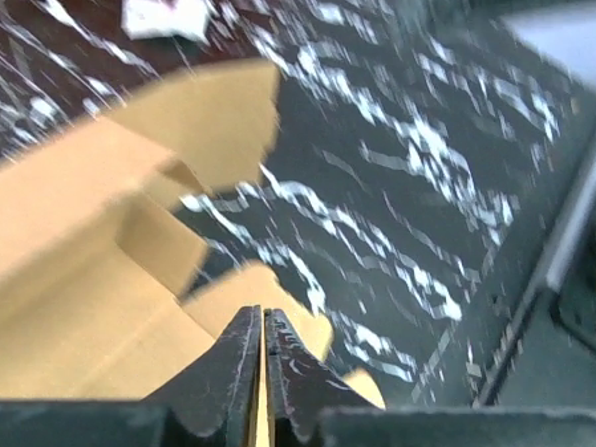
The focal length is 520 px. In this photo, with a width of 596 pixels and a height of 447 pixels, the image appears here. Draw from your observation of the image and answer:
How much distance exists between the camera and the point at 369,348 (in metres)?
0.30

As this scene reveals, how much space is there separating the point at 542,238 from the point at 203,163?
290mm

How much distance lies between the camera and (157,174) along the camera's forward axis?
0.20 meters

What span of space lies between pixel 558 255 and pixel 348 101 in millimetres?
202

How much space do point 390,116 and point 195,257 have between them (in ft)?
0.77

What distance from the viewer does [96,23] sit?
1.259ft

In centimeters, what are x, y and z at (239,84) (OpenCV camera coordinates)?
(-3.1, -7.2, 27.1)

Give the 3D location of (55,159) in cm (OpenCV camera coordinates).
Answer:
(-9.4, -2.5, 19.5)

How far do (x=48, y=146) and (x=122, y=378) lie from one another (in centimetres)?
11.5

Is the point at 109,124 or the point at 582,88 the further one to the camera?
the point at 582,88

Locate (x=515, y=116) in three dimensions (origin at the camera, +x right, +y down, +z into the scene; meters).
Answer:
(0.203, -0.100, 0.500)

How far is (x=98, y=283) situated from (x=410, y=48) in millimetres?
375

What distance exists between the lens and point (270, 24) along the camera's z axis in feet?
1.49

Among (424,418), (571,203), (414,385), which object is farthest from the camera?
(571,203)

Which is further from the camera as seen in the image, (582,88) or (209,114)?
(582,88)

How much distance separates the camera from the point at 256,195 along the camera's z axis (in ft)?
1.12

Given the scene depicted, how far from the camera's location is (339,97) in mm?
427

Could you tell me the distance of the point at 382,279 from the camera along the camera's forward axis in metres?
0.34

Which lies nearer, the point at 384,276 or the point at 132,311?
the point at 132,311

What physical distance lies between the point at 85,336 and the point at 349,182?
209mm

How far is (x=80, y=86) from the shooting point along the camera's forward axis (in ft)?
1.13

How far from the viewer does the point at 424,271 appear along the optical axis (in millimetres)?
352

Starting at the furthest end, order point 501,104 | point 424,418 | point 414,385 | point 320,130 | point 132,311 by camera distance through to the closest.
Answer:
point 501,104 → point 320,130 → point 414,385 → point 132,311 → point 424,418
